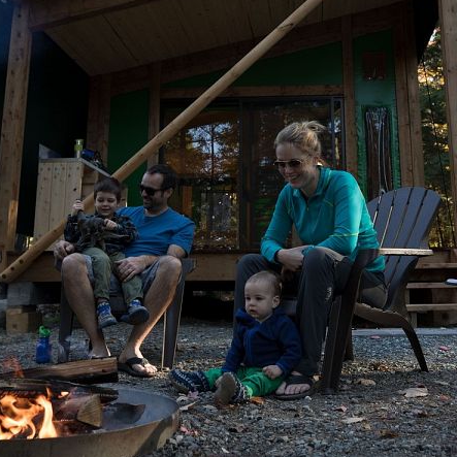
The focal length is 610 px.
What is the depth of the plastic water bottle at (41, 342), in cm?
312.1
